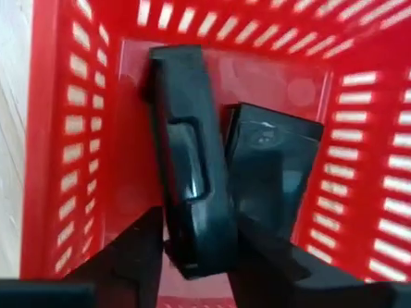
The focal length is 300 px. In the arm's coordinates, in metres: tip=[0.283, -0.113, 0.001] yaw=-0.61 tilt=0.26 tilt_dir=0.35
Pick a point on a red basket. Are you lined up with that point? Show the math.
Red basket: at (63, 139)
Where the gripper would land: (192, 219)
Offset right in the picture ≈ -0.038 m
Offset up in the picture ≈ 0.032 m
Picture right, in the arm's axes = (cos(yaw), sin(yaw)) = (cos(-0.61), sin(-0.61)) = (0.820, -0.573)
Picture up, in the arm's axes = (-sin(yaw), cos(yaw)) = (0.573, 0.820)
Move = offset right · picture right + offset up · picture up = -0.038 · (0.820, -0.573) + 0.032 · (0.573, 0.820) = (-0.013, 0.048) m
Goal = tip + move = (0.283, -0.113) + (-0.013, 0.048) = (0.270, -0.065) m
Distance to move = √((-0.013)² + 0.048²) = 0.050 m
Lined up (within 0.02 m)? 0.050 ≥ 0.02, so no
